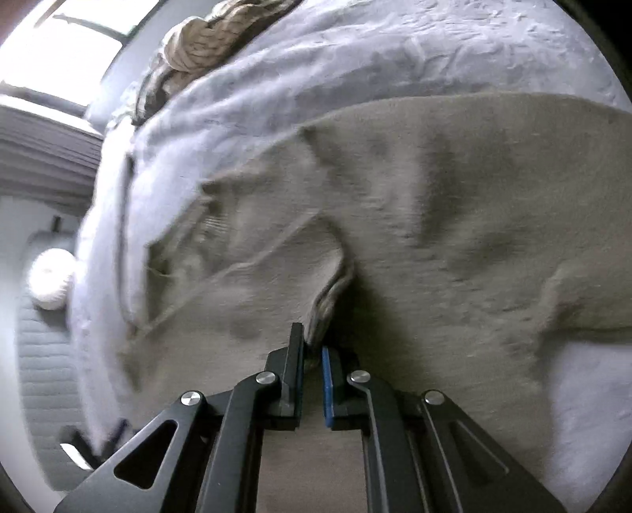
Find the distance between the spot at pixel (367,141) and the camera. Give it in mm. 126
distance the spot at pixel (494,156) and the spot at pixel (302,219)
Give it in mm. 117
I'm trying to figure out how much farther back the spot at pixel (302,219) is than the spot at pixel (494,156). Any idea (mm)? 59
